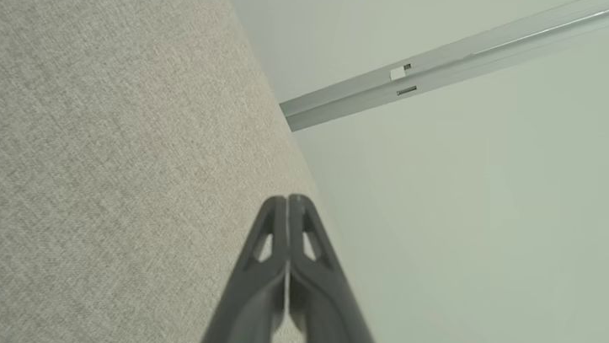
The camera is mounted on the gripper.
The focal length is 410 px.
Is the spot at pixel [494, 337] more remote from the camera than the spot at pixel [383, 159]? Yes.
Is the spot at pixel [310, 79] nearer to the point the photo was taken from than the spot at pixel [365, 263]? Yes.
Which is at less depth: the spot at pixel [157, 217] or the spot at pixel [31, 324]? The spot at pixel [31, 324].
